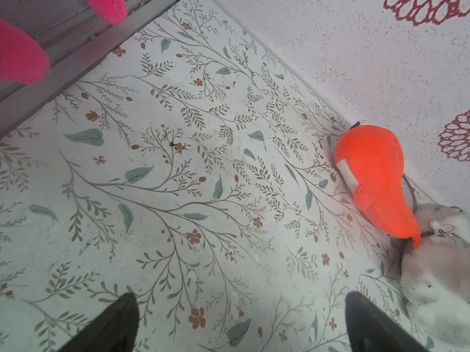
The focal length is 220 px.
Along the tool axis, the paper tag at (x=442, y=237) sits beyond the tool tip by 9.2 inches.
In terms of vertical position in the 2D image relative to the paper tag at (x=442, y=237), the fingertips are further down.
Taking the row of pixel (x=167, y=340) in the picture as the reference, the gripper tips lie above it.
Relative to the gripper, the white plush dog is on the right.
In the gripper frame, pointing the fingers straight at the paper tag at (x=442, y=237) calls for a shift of 13.4 inches to the right and 6.6 inches down.
